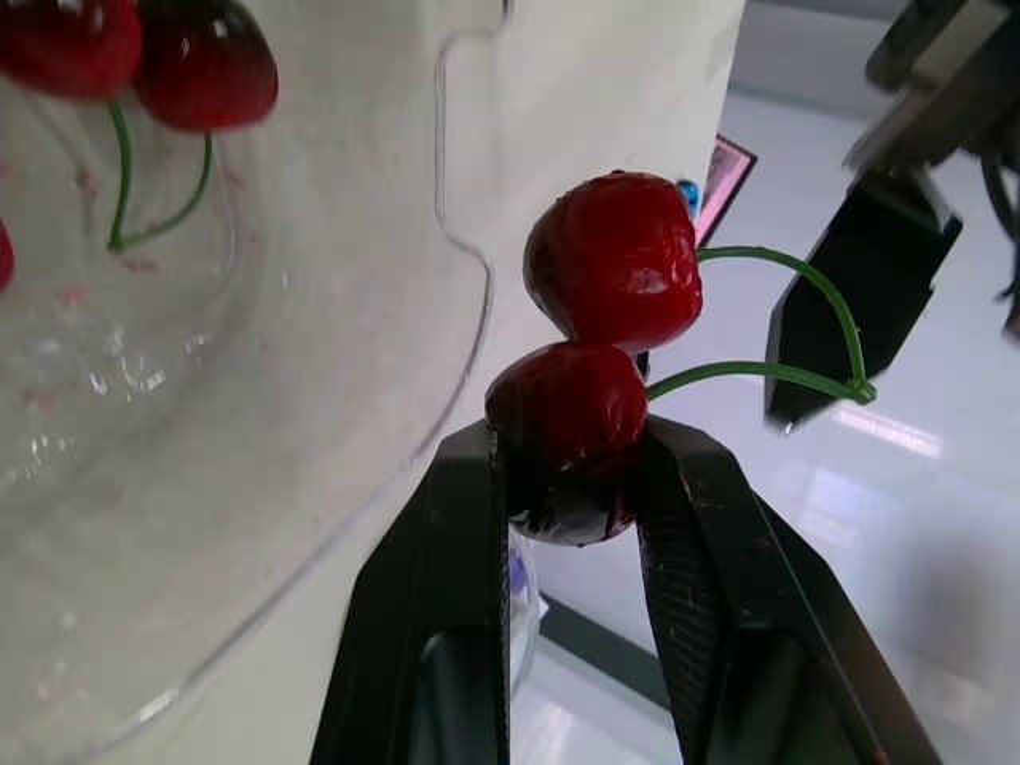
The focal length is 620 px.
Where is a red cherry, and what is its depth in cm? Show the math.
Position in the image: (611, 254)
Opposite edges: (525, 274), (695, 253)
Apparent size = √((695 − 525)² + (274 − 253)²) = 171 px
Real size ≈ 2.6 cm
Distance = focal length × real size / apparent size = 620 × 2.6 / 171 = 9.4 cm
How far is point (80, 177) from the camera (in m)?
0.138
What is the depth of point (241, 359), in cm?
19.9
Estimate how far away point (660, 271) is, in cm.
9.1
